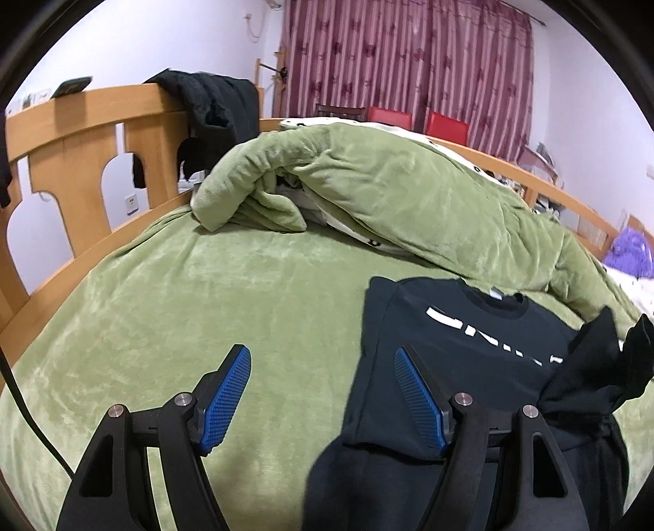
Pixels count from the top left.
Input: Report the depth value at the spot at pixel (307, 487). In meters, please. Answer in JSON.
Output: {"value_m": 0.171}
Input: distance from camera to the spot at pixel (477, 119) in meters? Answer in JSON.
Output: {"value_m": 1.523}
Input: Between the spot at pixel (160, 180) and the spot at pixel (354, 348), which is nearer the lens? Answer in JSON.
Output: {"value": "spot at pixel (354, 348)"}
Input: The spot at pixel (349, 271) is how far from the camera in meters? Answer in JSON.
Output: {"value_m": 0.455}
